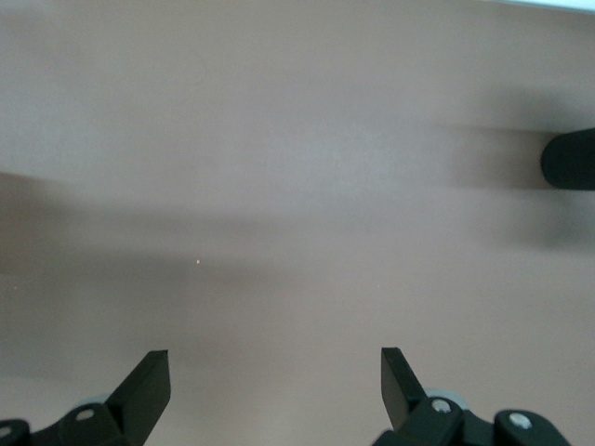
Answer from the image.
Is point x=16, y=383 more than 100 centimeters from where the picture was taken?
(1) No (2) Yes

1

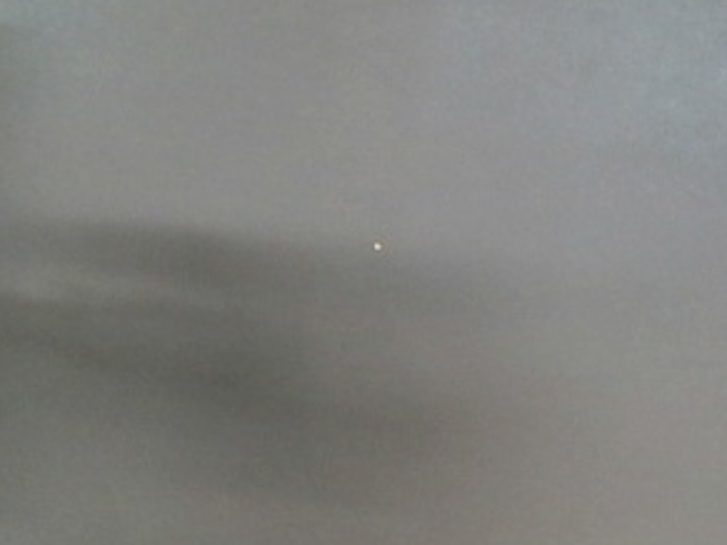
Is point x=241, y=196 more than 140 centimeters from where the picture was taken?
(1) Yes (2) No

2

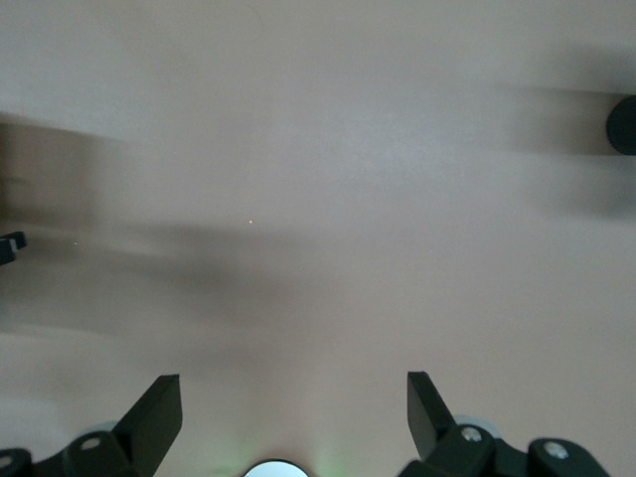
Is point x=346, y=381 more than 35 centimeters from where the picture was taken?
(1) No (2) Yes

2

